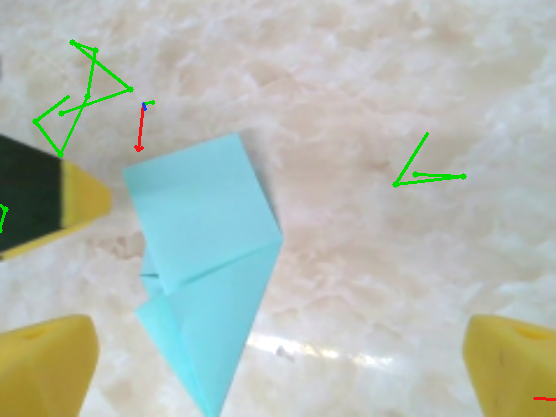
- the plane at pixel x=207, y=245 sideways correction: left by 2 inches
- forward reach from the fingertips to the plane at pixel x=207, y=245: 6 inches
